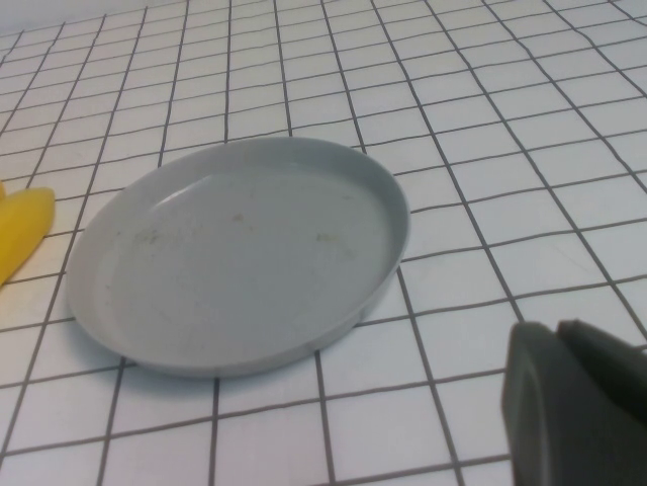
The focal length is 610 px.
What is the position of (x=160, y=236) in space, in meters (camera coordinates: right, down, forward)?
(-0.099, -0.012, 0.377)

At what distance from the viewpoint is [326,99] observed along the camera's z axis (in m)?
0.487

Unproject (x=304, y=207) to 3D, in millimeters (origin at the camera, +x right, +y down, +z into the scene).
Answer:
(-10, -30, 379)

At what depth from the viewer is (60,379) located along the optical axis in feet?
0.998

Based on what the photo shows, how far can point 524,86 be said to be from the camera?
459mm

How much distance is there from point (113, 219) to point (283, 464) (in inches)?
7.87

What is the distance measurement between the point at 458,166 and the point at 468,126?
50 mm

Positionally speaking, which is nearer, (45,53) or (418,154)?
(418,154)

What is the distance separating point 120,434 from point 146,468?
0.023 meters

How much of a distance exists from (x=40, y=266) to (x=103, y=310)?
0.072 metres

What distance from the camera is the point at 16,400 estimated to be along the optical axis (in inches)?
11.73

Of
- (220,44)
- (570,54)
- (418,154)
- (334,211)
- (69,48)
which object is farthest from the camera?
(69,48)

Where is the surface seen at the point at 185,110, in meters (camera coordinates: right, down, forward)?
(-0.111, -0.119, 0.505)

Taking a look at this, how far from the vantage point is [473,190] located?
372 millimetres

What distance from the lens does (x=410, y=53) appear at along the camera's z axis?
530 mm

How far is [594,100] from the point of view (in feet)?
1.412

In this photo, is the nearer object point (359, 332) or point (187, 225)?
point (359, 332)

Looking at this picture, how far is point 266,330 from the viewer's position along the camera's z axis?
30.5cm

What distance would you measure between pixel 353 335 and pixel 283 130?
0.214 m

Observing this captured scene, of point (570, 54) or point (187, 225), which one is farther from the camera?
point (570, 54)

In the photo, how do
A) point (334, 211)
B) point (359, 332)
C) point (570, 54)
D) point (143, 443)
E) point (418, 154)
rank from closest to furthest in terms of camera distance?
1. point (143, 443)
2. point (359, 332)
3. point (334, 211)
4. point (418, 154)
5. point (570, 54)

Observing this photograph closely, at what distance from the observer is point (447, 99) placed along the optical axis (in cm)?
46.0

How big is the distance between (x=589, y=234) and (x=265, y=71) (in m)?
0.326
